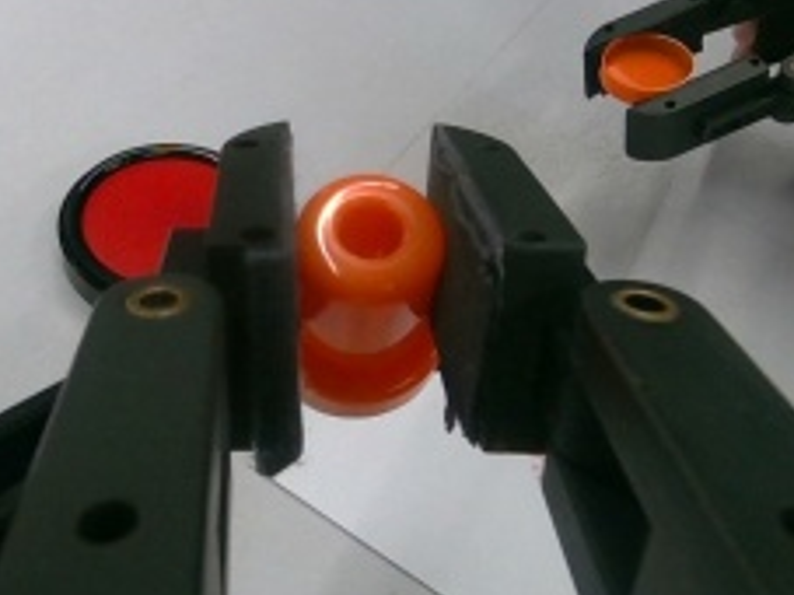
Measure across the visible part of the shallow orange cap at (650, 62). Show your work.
Real size ≈ 2.7 cm
Edges: (604, 81), (685, 49)
Size in pixels = √((685 − 604)² + (81 − 49)²) = 87 px
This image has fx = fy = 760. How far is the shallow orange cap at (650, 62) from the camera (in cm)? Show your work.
Distance from the camera = focal length × real size / size in pixels = 760 × 2.7 / 87 = 23.6 cm
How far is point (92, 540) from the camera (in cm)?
5.0
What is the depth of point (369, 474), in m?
0.200
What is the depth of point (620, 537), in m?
0.071
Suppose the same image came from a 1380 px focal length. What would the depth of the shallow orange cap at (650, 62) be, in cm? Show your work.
Distance from the camera = focal length × real size / size in pixels = 1380 × 2.7 / 87 = 42.8 cm
